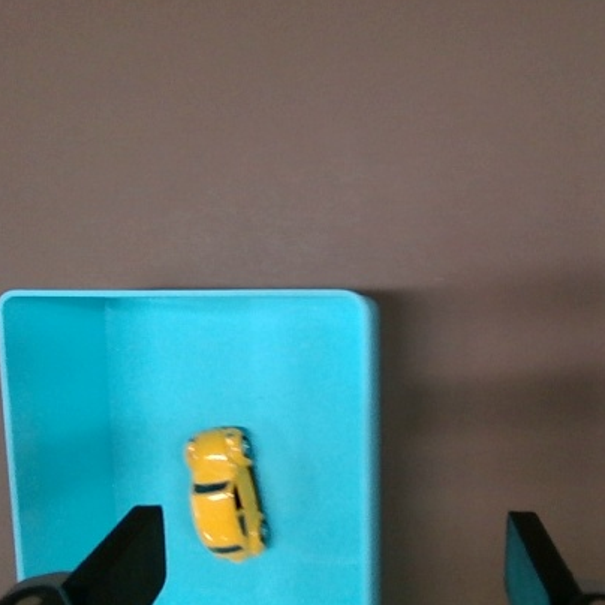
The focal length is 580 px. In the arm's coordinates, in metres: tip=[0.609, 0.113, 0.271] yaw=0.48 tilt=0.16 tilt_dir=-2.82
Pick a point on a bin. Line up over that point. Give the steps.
Bin: pixel (366, 411)
Where the gripper would land: (417, 384)
Error right in the picture ≈ -0.022 m
Error up in the picture ≈ 0.000 m
Picture right, in the arm's axes = (cos(yaw), sin(yaw)) = (cos(0.48), sin(0.48)) = (0.887, 0.462)
Picture up, in the arm's axes = (-sin(yaw), cos(yaw)) = (-0.462, 0.887)
Move = error right · picture right + error up · picture up = -0.022 · (0.887, 0.462) + 0.000 · (-0.462, 0.887) = (-0.020, -0.010) m
Target = tip + move = (0.609, 0.113) + (-0.020, -0.010) = (0.589, 0.103) m
Length of the move = √((-0.020)² + (-0.010)²) = 0.022 m
Lined up before moving (within 0.02 m)? 0.022 ≥ 0.02, so no
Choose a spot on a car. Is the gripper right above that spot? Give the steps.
Car: pixel (222, 493)
Where the gripper would land: (417, 384)
Error right in the picture ≈ -0.144 m
Error up in the picture ≈ -0.078 m
Picture right, in the arm's axes = (cos(yaw), sin(yaw)) = (cos(0.48), sin(0.48)) = (0.887, 0.462)
Picture up, in the arm's axes = (-sin(yaw), cos(yaw)) = (-0.462, 0.887)
Move = error right · picture right + error up · picture up = -0.144 · (0.887, 0.462) + (-0.078) · (-0.462, 0.887) = (-0.092, -0.136) m
Target = tip + move = (0.609, 0.113) + (-0.092, -0.136) = (0.517, -0.023) m
Length of the move = √((-0.092)² + (-0.136)²) = 0.164 m
Lined up (within 0.02 m)? 0.164 ≥ 0.02, so no
